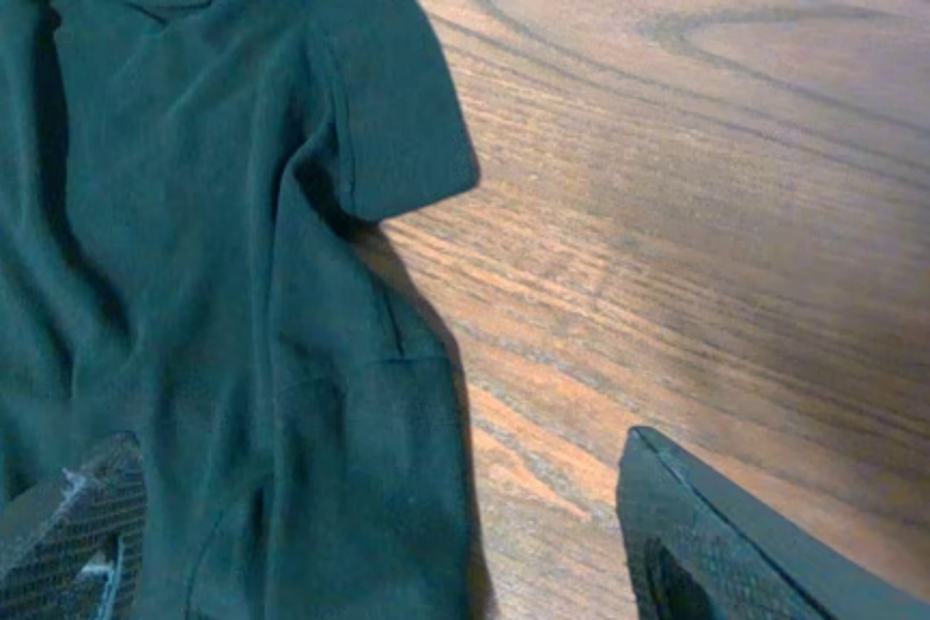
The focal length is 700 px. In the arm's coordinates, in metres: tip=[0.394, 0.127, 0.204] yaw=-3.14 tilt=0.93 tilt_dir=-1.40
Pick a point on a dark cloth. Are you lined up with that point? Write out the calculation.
Dark cloth: at (26, 263)
Spot straight below the gripper: (491, 562)
Gap right in the picture ≈ -0.249 m
Gap up in the picture ≈ 0.152 m
Picture right, in the arm's axes = (cos(yaw), sin(yaw)) = (cos(-3.14), sin(-3.14)) = (-1.000, -0.002)
Picture up, in the arm's axes = (-sin(yaw), cos(yaw)) = (0.002, -1.000)
Move = gap right × picture right + gap up × picture up = -0.249 × (-1.000, -0.002) + 0.152 × (0.002, -1.000) = (0.249, -0.152) m
Target = tip + move = (0.394, 0.127) + (0.249, -0.152) = (0.643, -0.025) m
Distance to move = √(0.249² + (-0.152)²) = 0.292 m
Lined up (within 0.02 m)? 0.292 ≥ 0.02, so no
